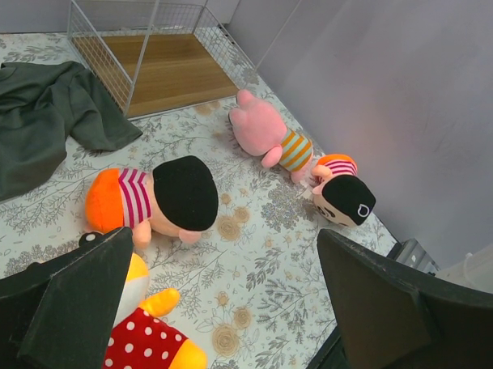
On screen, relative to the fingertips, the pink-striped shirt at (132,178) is higher.
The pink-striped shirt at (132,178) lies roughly 286 millimeters from the fingertips.
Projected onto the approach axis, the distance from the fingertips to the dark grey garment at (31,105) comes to 306 millimeters.
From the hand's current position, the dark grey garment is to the left.
